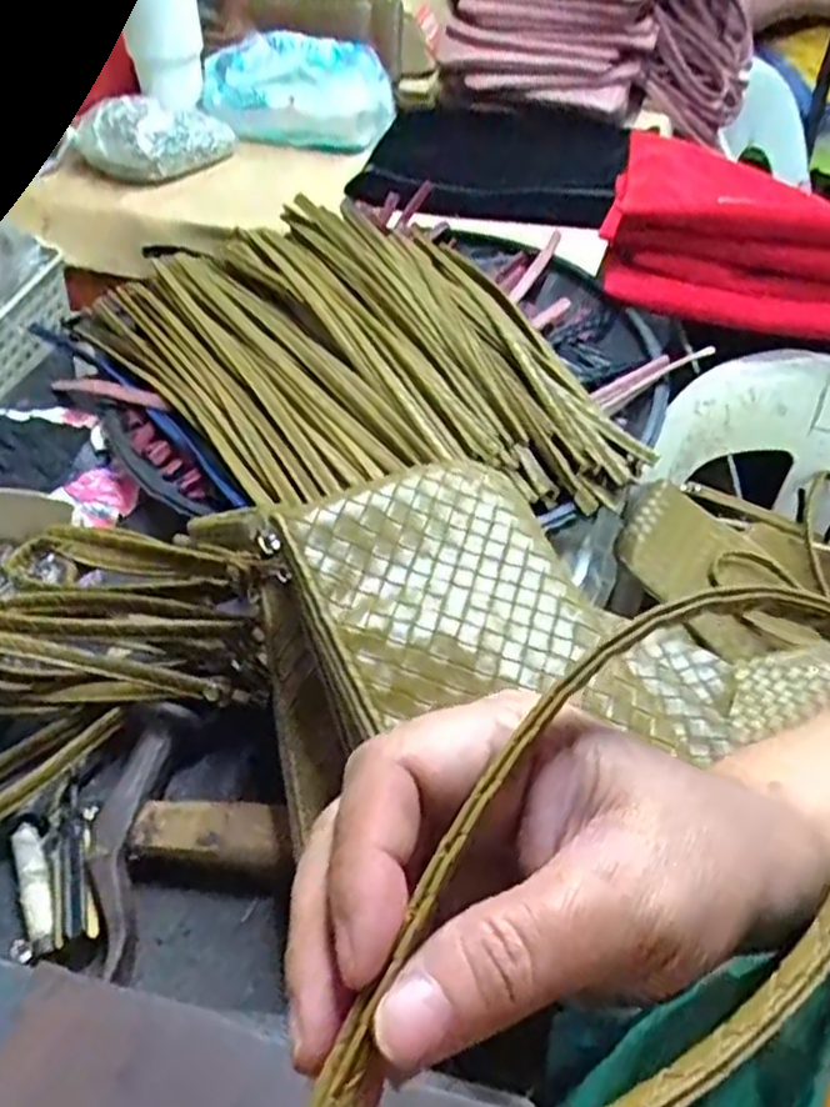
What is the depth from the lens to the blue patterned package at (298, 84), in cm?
96.4
